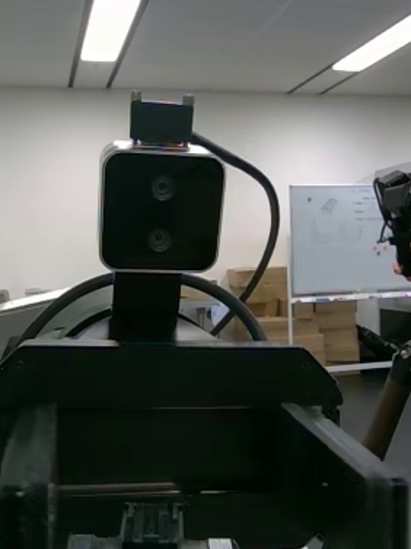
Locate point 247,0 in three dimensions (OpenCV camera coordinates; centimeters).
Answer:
(29.9, -199.3, 420.0)

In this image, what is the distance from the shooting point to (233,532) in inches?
6.97

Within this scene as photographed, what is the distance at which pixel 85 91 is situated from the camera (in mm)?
5686

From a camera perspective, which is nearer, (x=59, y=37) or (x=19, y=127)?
(x=59, y=37)

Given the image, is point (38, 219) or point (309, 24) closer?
point (309, 24)

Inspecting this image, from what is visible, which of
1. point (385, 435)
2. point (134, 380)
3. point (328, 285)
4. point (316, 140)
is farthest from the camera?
point (316, 140)

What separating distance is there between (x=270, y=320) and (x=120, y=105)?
2.61 meters

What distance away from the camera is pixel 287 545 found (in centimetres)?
18.2

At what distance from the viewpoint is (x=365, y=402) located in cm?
465.0

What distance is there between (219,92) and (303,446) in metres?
6.22

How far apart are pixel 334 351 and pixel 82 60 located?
137.09 inches

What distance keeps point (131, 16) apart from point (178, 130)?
4533 mm

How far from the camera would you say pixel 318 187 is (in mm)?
5136

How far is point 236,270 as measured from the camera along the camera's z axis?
5.47 metres

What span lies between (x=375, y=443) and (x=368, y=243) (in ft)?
14.12

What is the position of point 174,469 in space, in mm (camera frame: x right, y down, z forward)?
(-10, 60, 176)

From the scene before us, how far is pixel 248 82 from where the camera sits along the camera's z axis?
5.89 metres

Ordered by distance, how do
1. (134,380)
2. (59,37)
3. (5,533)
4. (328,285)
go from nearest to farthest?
1. (5,533)
2. (134,380)
3. (59,37)
4. (328,285)

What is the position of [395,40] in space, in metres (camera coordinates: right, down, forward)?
(1.651, -2.043, 5.129)

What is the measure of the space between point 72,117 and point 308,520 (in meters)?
5.83

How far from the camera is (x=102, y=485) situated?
0.560ft

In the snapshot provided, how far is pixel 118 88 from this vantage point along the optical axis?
5761mm

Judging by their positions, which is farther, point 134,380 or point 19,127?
point 19,127
